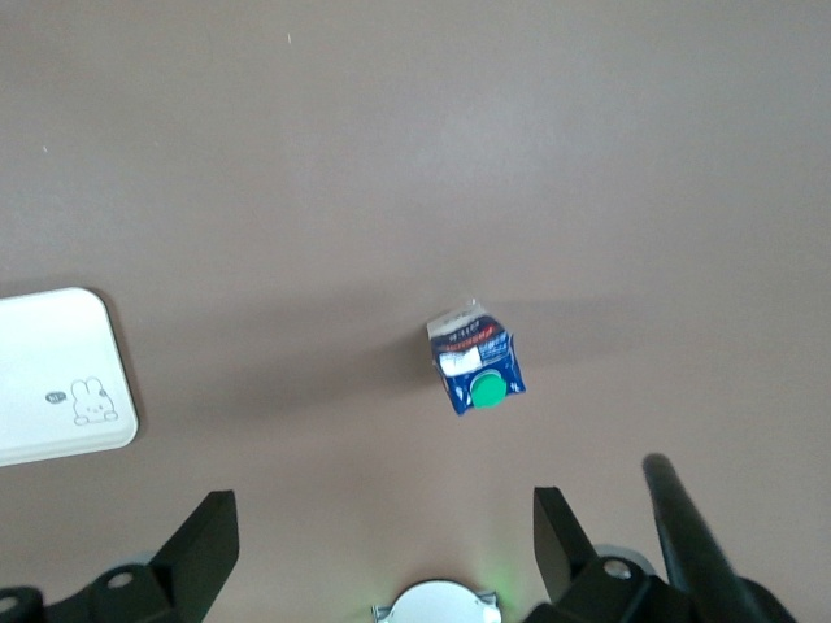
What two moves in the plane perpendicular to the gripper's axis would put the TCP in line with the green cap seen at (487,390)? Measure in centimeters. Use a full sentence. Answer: Move the gripper 7.6 cm to the right and 4.4 cm down.
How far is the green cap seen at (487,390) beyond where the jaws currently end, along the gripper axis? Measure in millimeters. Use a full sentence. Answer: The gripper's remaining advance to be level with the green cap seen at (487,390) is 290 mm.
